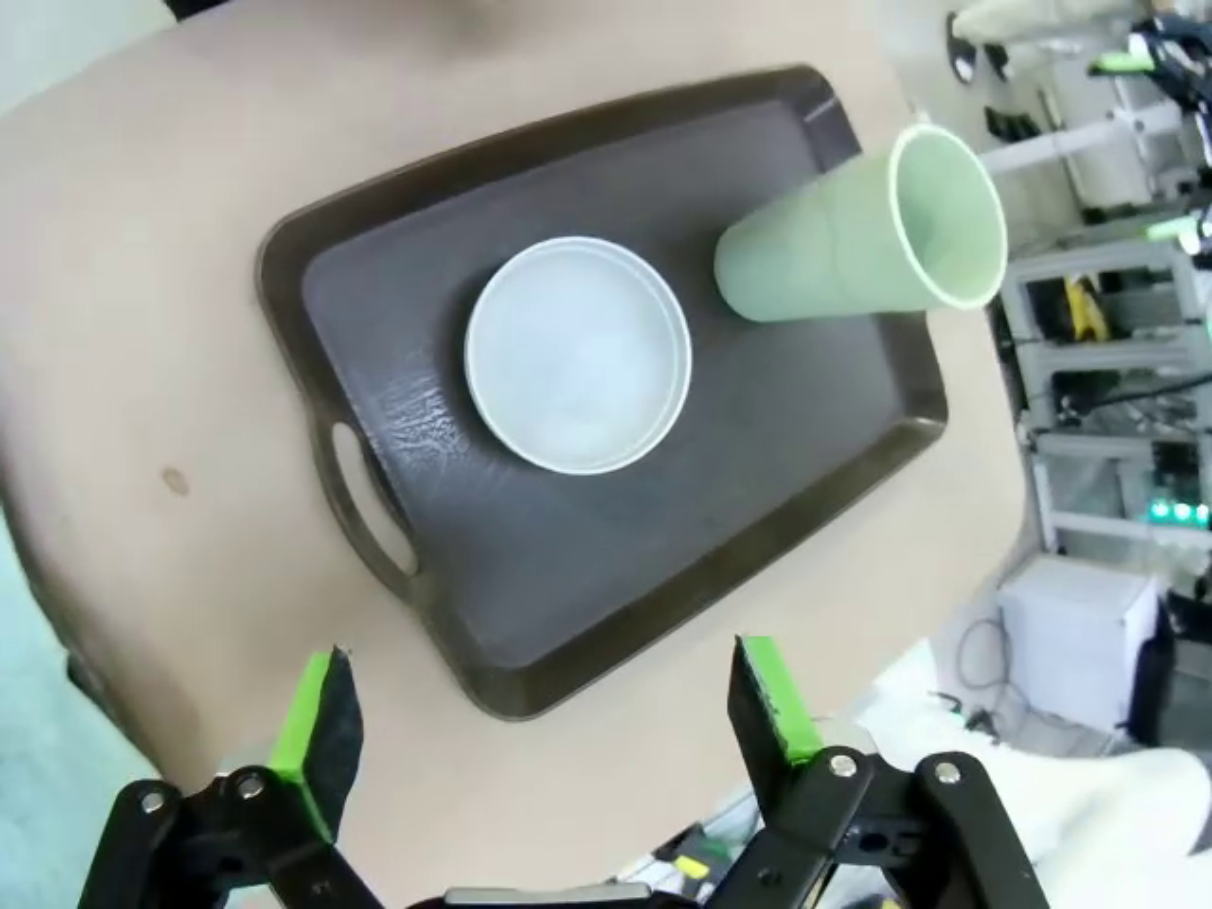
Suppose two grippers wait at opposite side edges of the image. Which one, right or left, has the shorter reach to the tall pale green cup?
right
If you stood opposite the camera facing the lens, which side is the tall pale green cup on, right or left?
left
